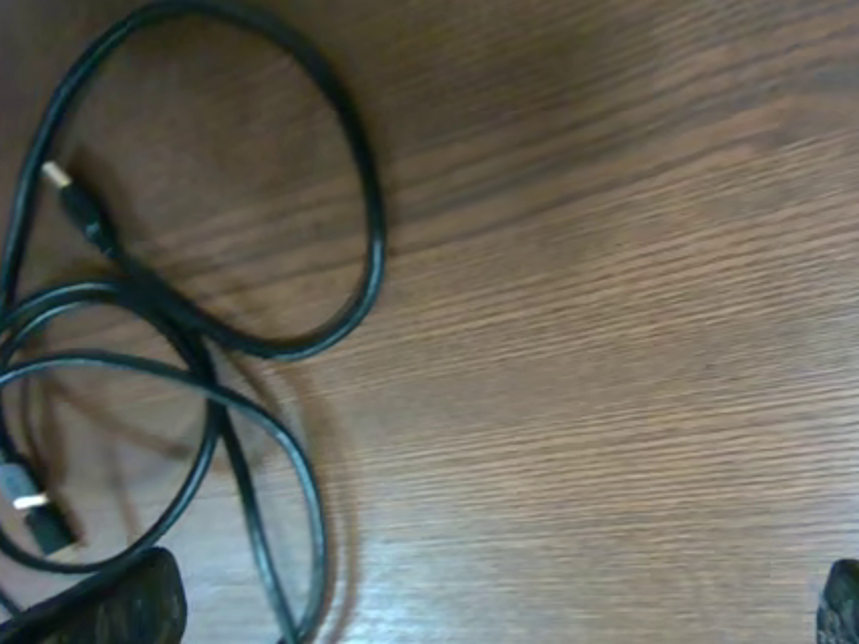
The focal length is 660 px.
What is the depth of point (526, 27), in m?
0.18
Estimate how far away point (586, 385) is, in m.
0.20
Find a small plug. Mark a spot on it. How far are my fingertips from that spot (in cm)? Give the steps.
Where the fingertips would meet: at (506, 589), depth ~ 9.5 cm
Small plug: at (85, 212), depth ~ 24.4 cm
Forward = object depth - fingertip depth = 24.4 - 9.5 = 14.9 cm
Right of the fingertips ~ -15.9 cm
Down from the fingertips ~ -8.6 cm
Distance = sqrt(forward**2 + right**2 + down**2) = sqrt(14.9**2 + (-15.9)**2 + (-8.6)**2) = 23.4 cm
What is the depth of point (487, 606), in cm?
23.4
